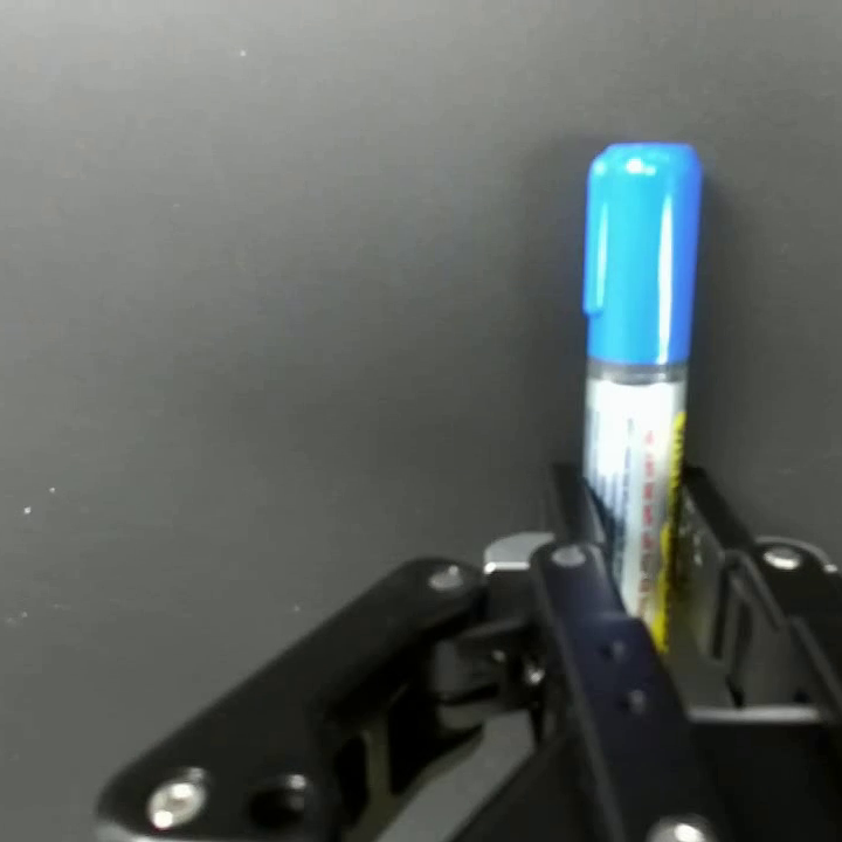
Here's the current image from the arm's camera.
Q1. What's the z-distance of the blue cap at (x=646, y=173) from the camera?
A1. Approximately 14.0 cm

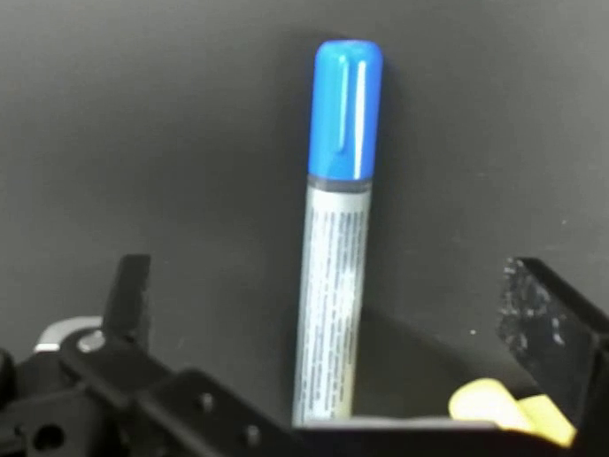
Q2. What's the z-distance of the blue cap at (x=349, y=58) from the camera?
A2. Approximately 17.1 cm

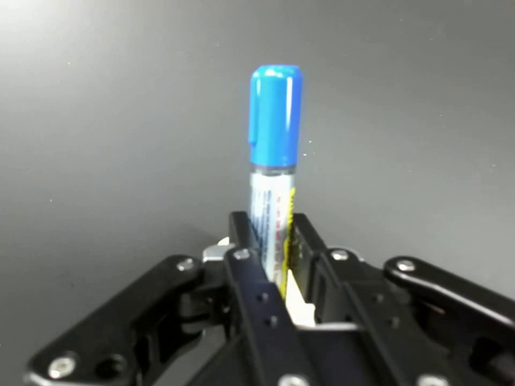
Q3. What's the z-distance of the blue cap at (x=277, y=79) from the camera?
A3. Approximately 14.2 cm

